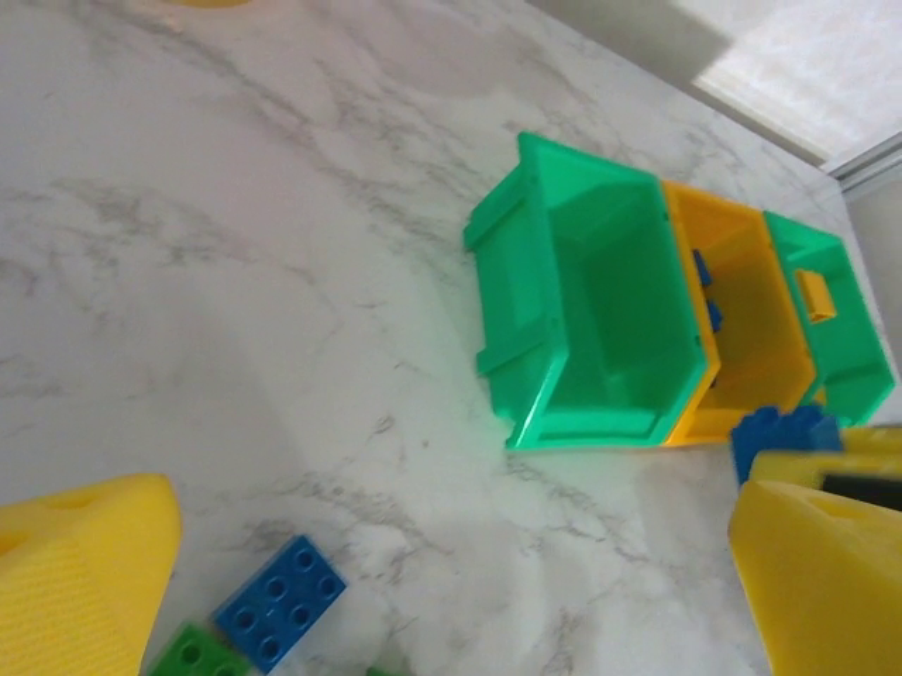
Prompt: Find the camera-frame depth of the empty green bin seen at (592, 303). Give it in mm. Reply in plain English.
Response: The camera is separated from the empty green bin seen at (592, 303) by 416 mm.

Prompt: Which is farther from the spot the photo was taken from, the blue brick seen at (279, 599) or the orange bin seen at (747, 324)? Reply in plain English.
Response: In this photo, of the blue brick seen at (279, 599) and the orange bin seen at (747, 324), the more distant one is the orange bin.

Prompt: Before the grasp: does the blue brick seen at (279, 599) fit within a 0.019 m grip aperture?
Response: no

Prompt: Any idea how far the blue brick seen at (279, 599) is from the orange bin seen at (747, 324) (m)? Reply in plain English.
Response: Measured in 3D, the distance from the blue brick seen at (279, 599) to the orange bin seen at (747, 324) is 0.388 m.

